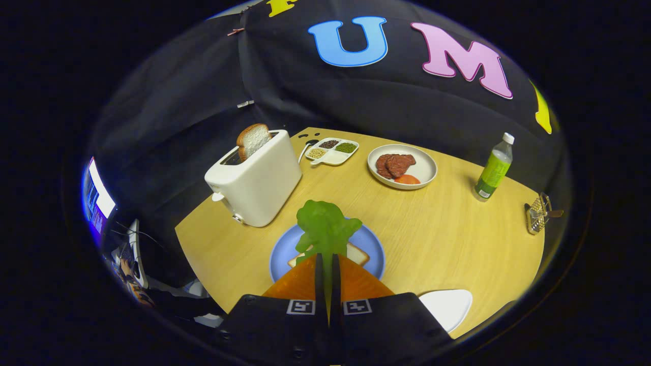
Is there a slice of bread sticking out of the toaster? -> Yes, a slice of bread is sticking out of the top of the toaster.
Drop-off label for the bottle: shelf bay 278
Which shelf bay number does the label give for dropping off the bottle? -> The label says the bottle goes to shelf bay 278.
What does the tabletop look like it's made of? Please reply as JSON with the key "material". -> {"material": "wood"}
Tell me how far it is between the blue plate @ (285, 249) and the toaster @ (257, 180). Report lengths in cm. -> 16.0
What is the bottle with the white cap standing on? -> A light wooden table
